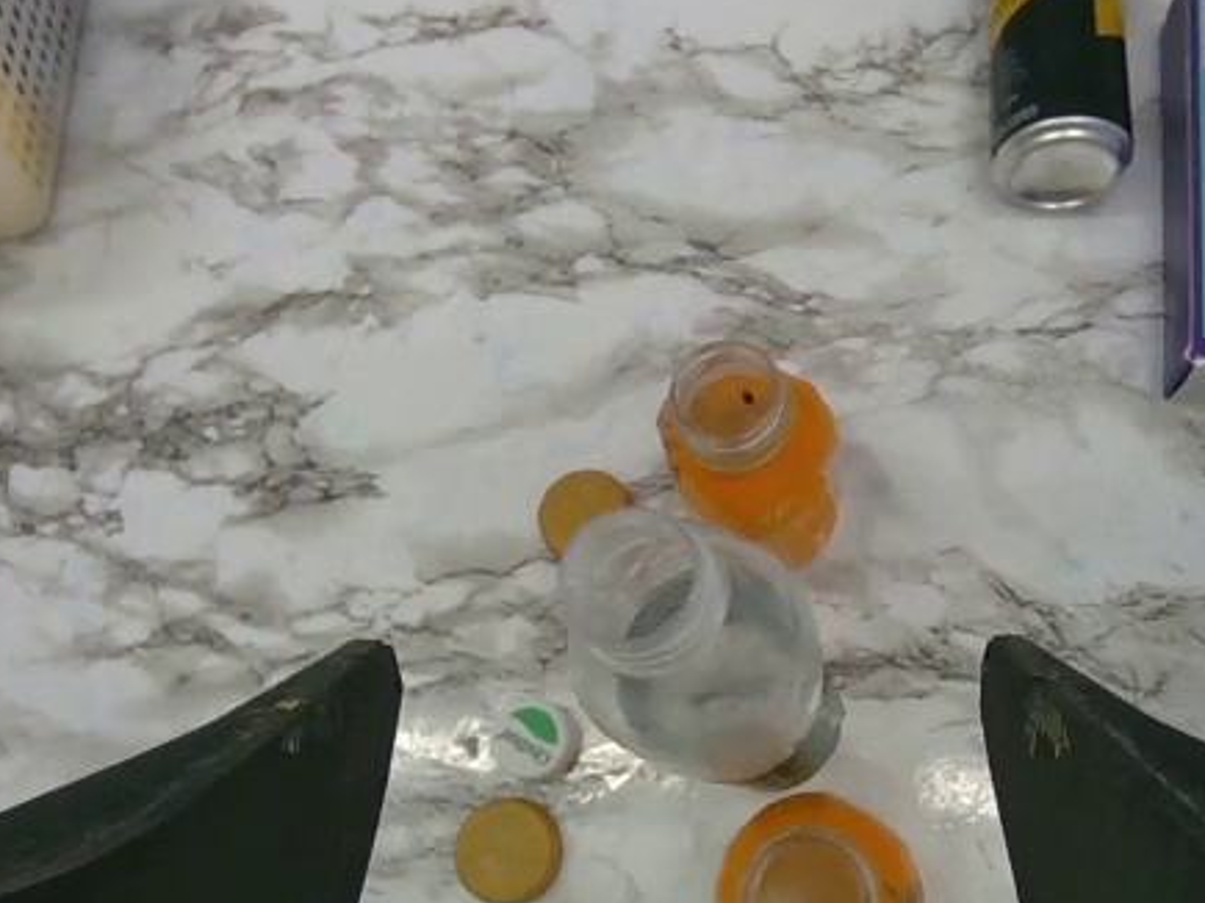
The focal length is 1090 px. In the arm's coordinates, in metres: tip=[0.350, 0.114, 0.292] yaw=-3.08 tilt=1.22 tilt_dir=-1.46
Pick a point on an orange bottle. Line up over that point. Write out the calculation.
Orange bottle: at (818, 882)
Where the gripper would land: (787, 803)
Offset right in the picture ≈ 0.010 m
Offset up in the picture ≈ -0.024 m
Picture right, in the arm's axes = (cos(yaw), sin(yaw)) = (cos(-3.08), sin(-3.08)) = (-0.998, -0.062)
Picture up, in the arm's axes = (-sin(yaw), cos(yaw)) = (0.062, -0.998)
Move = offset right × picture right + offset up × picture up = 0.010 × (-0.998, -0.062) + (-0.024) × (0.062, -0.998) = (-0.011, 0.023) m
New position = tip + move = (0.350, 0.114) + (-0.011, 0.023) = (0.339, 0.137) m
Distance to move = √((-0.011)² + 0.023²) = 0.025 m
Lined up to begin with (within 0.02 m)? 0.025 ≥ 0.02, so no
